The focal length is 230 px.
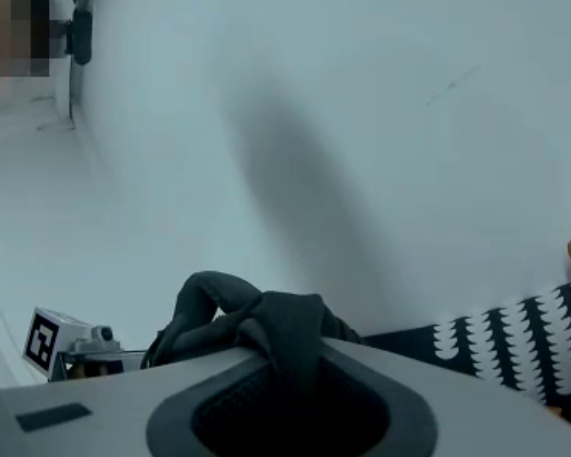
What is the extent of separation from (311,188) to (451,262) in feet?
0.998

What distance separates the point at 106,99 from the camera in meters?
0.932

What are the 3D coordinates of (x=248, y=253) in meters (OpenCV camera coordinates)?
(-0.110, 0.073, 0.686)

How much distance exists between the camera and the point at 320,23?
324 millimetres

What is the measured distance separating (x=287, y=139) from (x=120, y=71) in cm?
91.3

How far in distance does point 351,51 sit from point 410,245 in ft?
1.157

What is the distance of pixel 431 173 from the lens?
321 millimetres

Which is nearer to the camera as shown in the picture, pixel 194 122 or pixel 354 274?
pixel 354 274

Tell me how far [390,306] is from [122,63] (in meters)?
1.282

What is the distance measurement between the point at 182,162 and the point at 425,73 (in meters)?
0.696

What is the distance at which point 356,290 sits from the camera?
504 mm

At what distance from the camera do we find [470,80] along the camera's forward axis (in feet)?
0.768

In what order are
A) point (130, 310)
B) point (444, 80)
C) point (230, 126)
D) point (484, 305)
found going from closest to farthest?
point (444, 80)
point (484, 305)
point (230, 126)
point (130, 310)

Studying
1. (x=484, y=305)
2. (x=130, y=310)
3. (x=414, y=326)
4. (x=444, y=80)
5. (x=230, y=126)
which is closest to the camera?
(x=444, y=80)

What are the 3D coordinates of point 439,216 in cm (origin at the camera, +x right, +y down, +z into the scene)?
(25.3, -2.1, 33.7)

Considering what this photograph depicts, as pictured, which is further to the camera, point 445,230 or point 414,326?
point 414,326

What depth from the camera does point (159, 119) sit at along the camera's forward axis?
0.710m

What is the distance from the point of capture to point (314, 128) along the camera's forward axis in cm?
41.7

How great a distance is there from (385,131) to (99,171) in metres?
1.659

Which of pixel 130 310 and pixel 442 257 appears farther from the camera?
pixel 130 310

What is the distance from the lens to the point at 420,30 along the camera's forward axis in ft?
0.798

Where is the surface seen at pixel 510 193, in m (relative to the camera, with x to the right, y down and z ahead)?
(0.326, -0.053, 0.252)

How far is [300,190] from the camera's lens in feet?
1.617
